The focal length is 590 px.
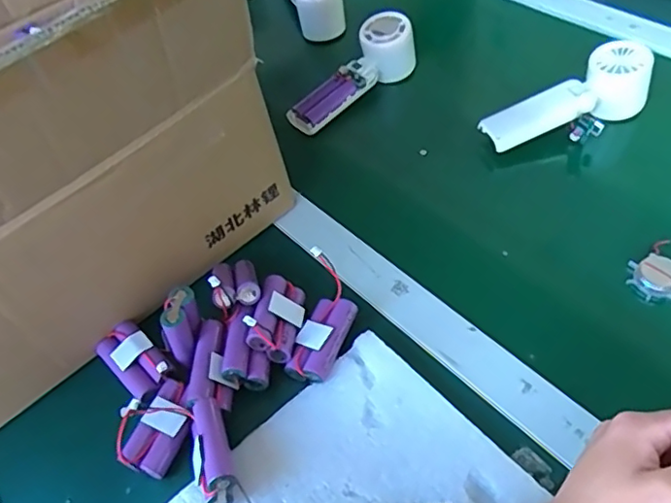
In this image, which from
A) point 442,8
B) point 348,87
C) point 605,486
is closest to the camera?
point 605,486

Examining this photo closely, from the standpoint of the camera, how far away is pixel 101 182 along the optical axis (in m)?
0.378

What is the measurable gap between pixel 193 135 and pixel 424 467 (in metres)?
0.275

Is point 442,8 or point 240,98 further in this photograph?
point 442,8

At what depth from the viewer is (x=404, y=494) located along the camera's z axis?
1.224 feet

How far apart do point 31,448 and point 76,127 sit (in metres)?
0.255

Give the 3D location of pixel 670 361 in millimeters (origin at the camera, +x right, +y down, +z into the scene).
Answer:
(489, 161, 862)

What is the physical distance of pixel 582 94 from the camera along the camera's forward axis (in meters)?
0.560

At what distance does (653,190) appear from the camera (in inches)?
33.29

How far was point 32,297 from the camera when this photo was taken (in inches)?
15.57

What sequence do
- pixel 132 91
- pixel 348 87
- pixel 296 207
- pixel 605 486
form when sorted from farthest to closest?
pixel 348 87
pixel 296 207
pixel 132 91
pixel 605 486

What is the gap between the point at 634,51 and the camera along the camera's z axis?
55.0 cm

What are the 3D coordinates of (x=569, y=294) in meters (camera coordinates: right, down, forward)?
(0.370, 0.068, 0.931)

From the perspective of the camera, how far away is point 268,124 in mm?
468

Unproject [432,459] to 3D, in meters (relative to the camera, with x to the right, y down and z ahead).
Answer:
(0.063, 0.136, 0.382)

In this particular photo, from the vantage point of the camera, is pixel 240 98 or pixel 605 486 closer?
pixel 605 486

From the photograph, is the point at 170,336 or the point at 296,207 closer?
the point at 170,336

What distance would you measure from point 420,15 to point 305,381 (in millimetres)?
857

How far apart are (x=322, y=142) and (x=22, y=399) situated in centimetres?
37.7

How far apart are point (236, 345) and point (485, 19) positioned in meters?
0.711

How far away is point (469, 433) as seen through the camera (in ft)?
1.283

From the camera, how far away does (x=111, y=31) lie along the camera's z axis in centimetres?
31.0

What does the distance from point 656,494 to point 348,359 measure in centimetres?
21.1
